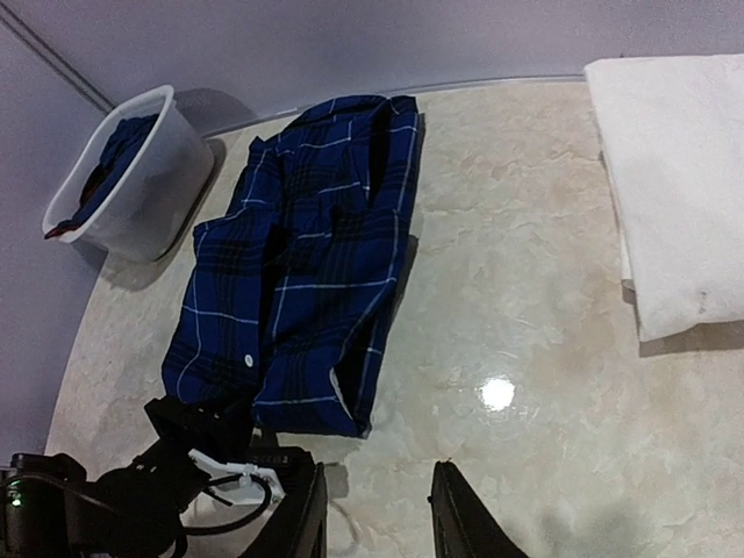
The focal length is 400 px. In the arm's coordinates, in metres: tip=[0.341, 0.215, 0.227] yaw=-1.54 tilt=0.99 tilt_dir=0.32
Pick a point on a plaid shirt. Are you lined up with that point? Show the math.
Plaid shirt: pixel (287, 308)
Going straight down, the gripper lands at: (495, 469)
Error right in the picture: about -0.167 m
Error up in the picture: about 0.153 m
Picture right, in the arm's axes = (cos(yaw), sin(yaw)) = (cos(-1.54), sin(-1.54)) = (0.031, -1.000)
Picture up, in the arm's axes = (-sin(yaw), cos(yaw)) = (1.000, 0.031)
Move = error right * picture right + error up * picture up = -0.167 * (0.031, -1.000) + 0.153 * (1.000, 0.031) = (0.148, 0.172) m
Target = tip + move = (0.341, 0.215) + (0.148, 0.172) = (0.489, 0.387) m
Distance to move = sqrt(0.148^2 + 0.172^2) = 0.227 m
Lined up (within 0.02 m)? 0.227 >= 0.02, so no
